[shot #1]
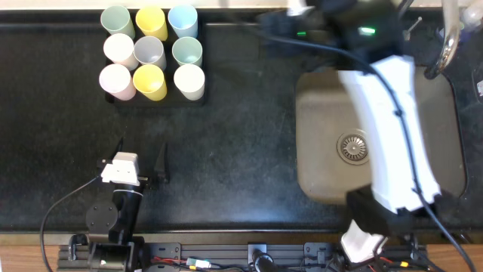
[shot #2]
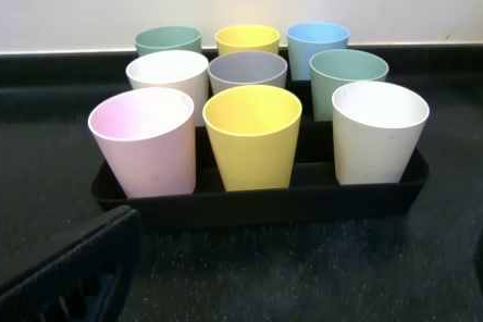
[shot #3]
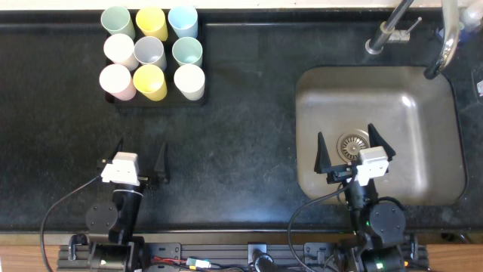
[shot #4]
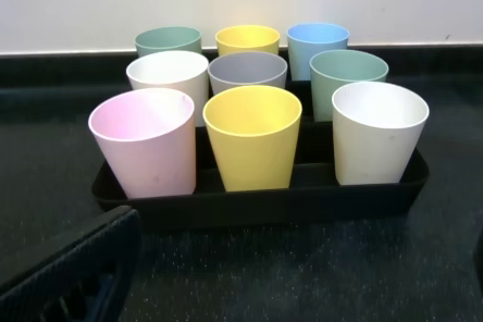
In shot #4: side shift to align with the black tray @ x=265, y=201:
Left by 0.03 m.
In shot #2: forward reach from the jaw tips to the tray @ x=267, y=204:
0.14 m.
